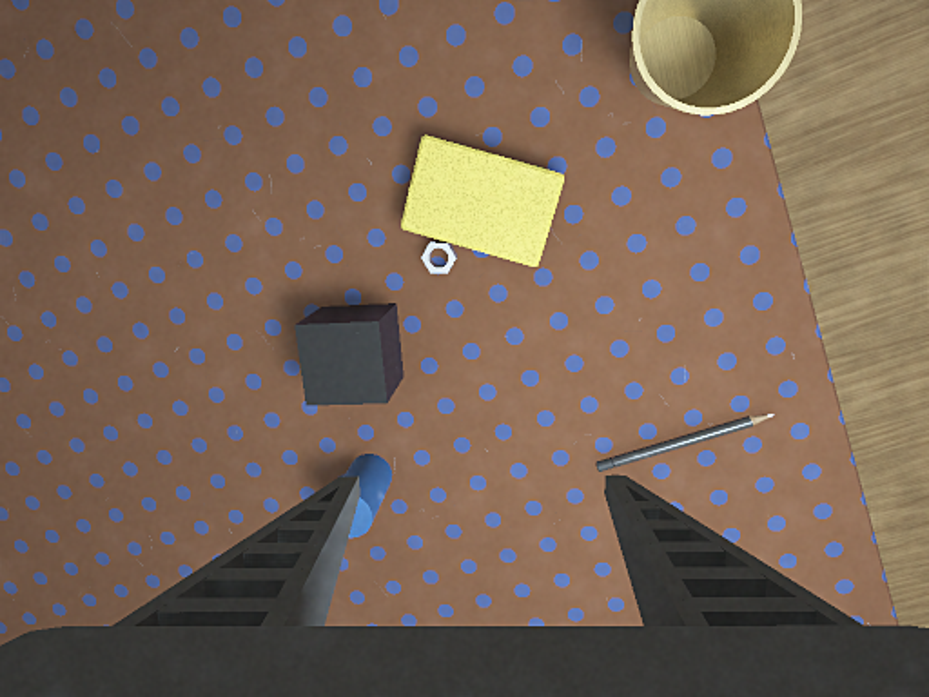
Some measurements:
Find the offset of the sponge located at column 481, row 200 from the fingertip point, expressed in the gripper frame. Right by 1 millimeter, then up by 38 millimeters, then forward by 282 millimeters.
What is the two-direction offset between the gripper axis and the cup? Right by 132 millimeters, then up by 121 millimeters.
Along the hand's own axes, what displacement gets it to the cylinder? Left by 70 millimeters, then down by 146 millimeters, then forward by 269 millimeters.
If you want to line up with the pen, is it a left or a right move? Right.
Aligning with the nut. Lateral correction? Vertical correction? Left by 32 millimeters, then up by 2 millimeters.
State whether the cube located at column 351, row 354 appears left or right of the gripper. Left.
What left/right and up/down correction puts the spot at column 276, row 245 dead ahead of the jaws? Left by 135 millimeters, then up by 6 millimeters.
